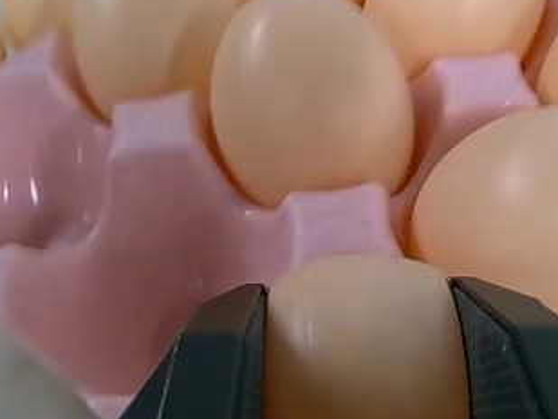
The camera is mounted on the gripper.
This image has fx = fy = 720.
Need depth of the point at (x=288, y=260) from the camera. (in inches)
4.7 inches or so.
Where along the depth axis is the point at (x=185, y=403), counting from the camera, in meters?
Around 0.066 meters.
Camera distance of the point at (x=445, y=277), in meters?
About 0.094 meters.
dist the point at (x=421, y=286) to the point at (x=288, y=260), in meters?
Roughly 0.033 meters in a straight line.
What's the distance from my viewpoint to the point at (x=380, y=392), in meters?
Around 0.081 meters.
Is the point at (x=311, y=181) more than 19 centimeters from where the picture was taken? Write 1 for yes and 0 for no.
0
